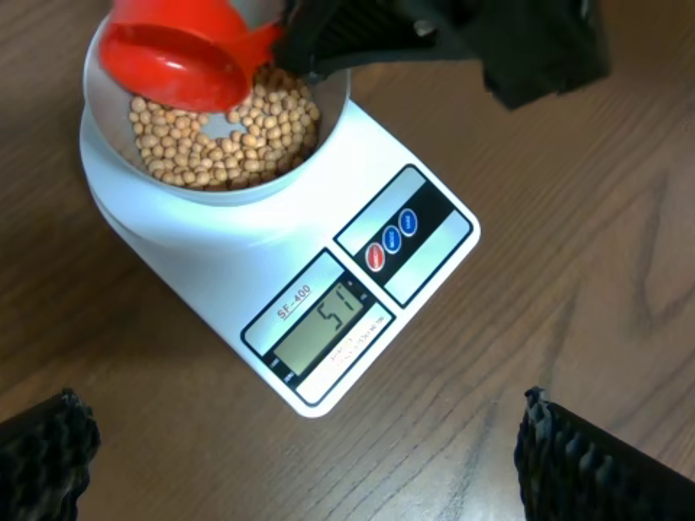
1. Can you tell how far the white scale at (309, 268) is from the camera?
25.7 centimeters.
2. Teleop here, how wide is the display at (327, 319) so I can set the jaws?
1.9 centimeters.
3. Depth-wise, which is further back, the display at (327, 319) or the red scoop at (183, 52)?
The display.
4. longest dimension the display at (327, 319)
5.1 centimeters.
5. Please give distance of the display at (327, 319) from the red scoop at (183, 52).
14.6 centimeters.
